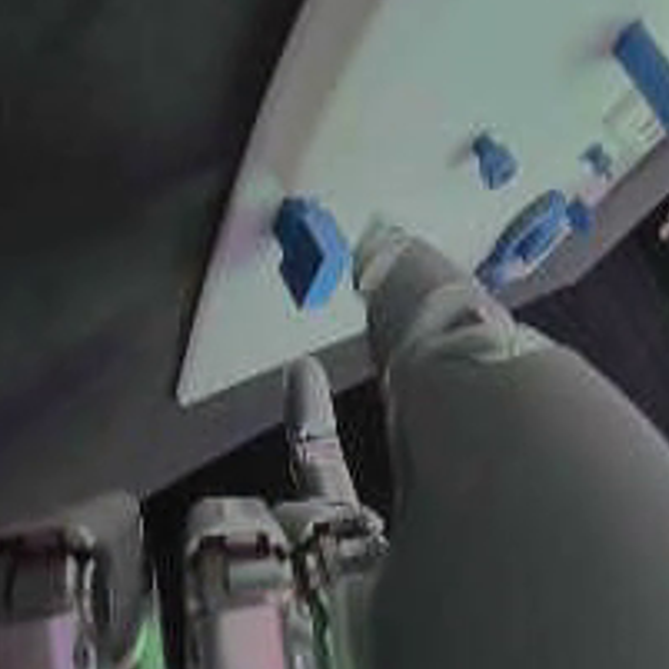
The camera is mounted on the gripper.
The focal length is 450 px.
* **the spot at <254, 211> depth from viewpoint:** 5.7 in
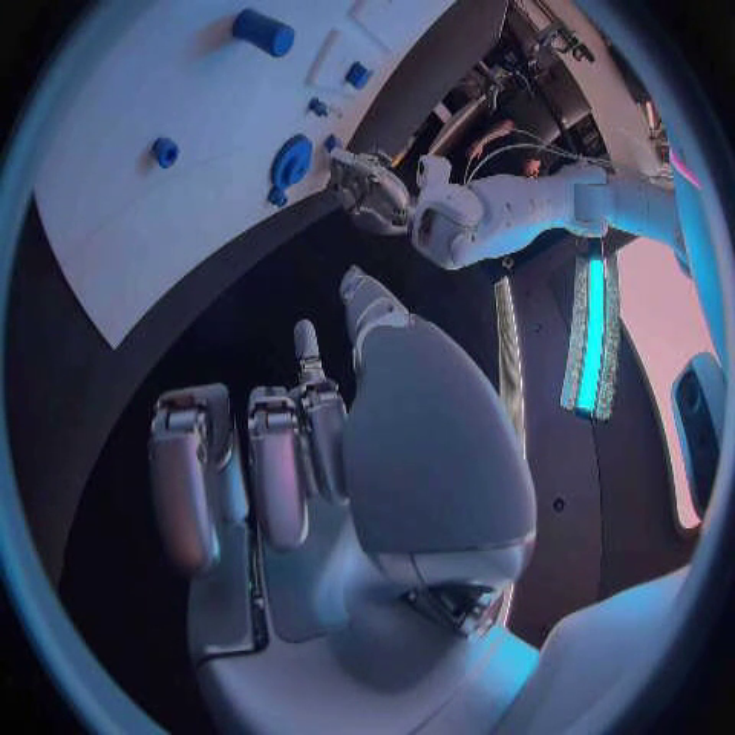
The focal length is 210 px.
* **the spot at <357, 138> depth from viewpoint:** 11.5 in
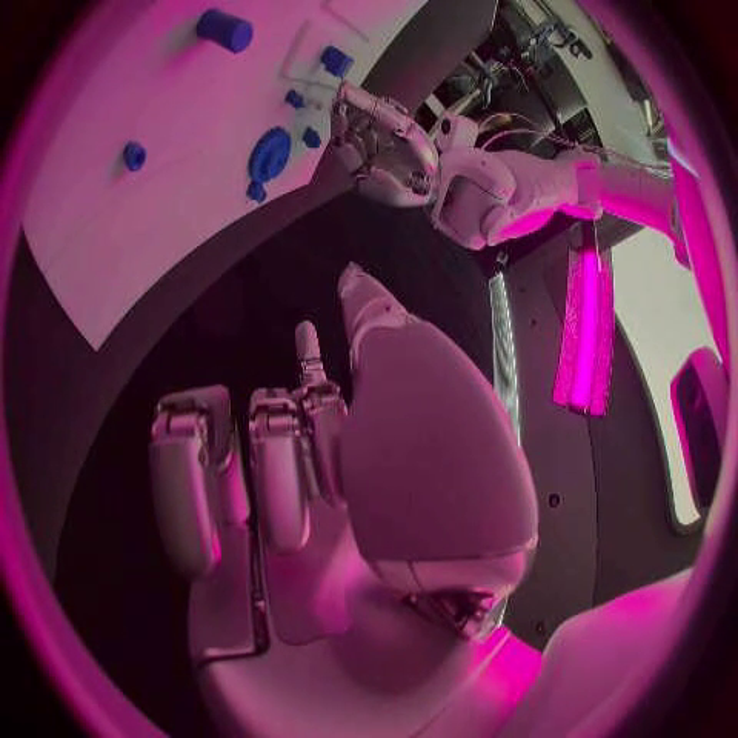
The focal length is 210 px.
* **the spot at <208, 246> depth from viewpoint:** 8.9 in
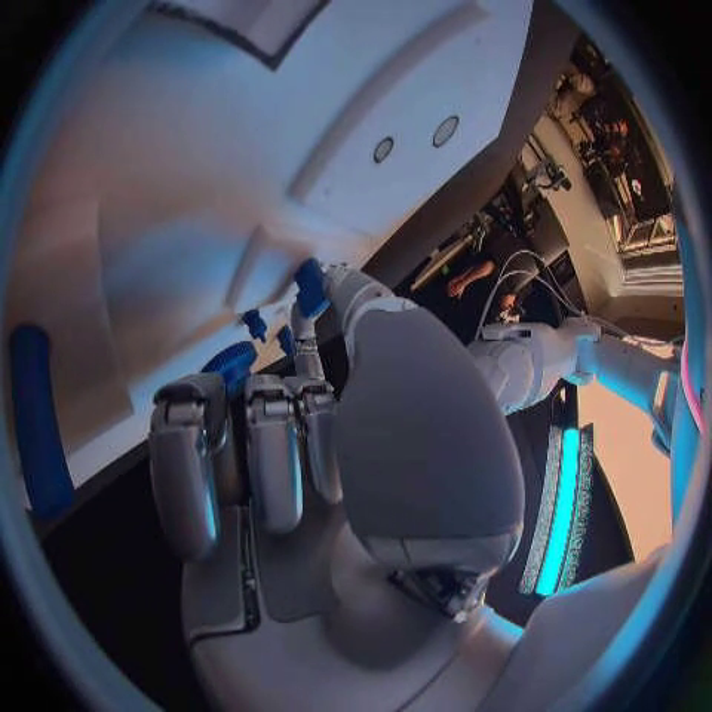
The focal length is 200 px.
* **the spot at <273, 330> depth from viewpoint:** 7.9 in
